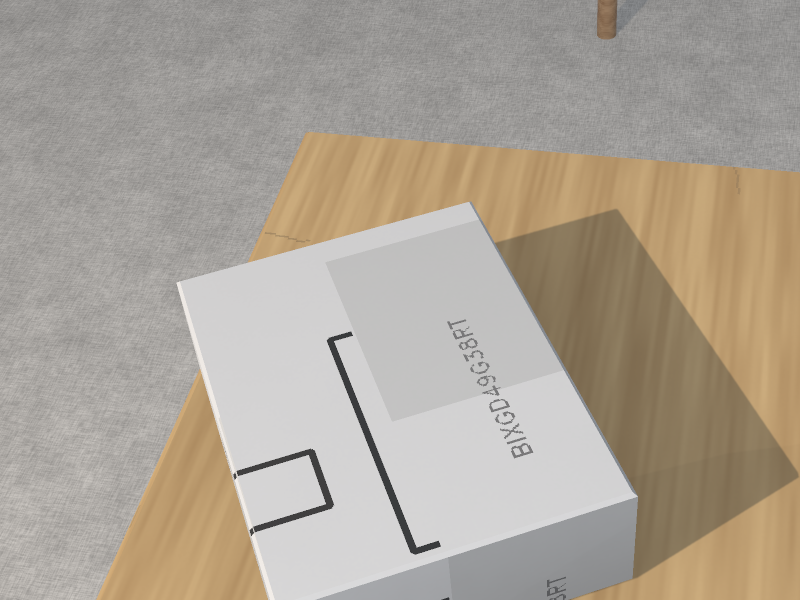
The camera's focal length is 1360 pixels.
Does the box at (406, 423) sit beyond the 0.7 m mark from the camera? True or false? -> False.
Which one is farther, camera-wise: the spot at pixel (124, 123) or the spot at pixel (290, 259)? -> The spot at pixel (124, 123).
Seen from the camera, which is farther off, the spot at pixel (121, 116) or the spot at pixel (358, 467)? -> The spot at pixel (121, 116).
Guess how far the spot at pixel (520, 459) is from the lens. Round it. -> 0.26 m.
